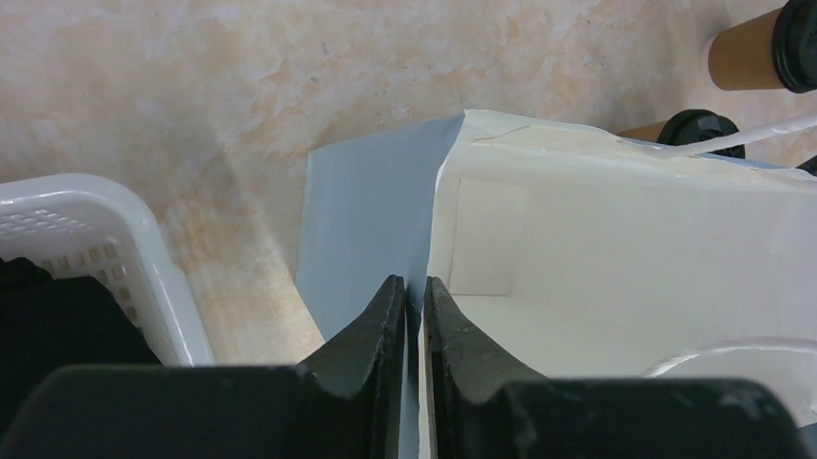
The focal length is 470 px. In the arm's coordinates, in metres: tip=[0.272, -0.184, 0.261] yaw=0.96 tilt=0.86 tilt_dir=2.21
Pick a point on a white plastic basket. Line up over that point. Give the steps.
White plastic basket: at (68, 220)
Going straight down, the gripper lands at: (308, 231)
Error right in the image ≈ -0.148 m
Error up in the image ≈ 0.013 m
Image right, in the arm's axes = (cos(yaw), sin(yaw)) = (cos(0.96), sin(0.96)) = (0.574, 0.819)
Image up, in the arm's axes = (-sin(yaw), cos(yaw)) = (-0.819, 0.574)
Move = error right · image right + error up · image up = -0.148 · (0.574, 0.819) + 0.013 · (-0.819, 0.574) = (-0.096, -0.114) m
Target = tip + move = (0.272, -0.184) + (-0.096, -0.114) = (0.176, -0.298) m
Distance to move = √((-0.096)² + (-0.114)²) = 0.149 m
Already lined up (within 0.02 m)? 0.149 ≥ 0.02, so no
